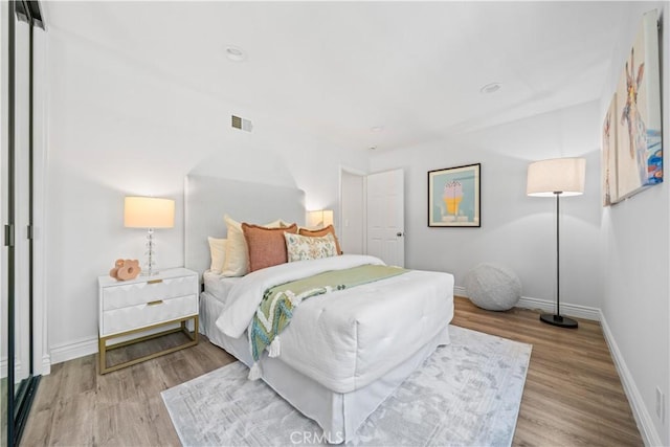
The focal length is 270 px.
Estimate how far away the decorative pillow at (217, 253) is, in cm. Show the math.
Endpoints: (217, 237), (214, 273)
Actual span ≈ 35.9 cm
Span in pixels = √((217 - 214)² + (273 - 237)²) = 36 px
Distance from the camera = focal length · actual span / span in pixels = 270 · 35.9 / 36 = 269.2 cm
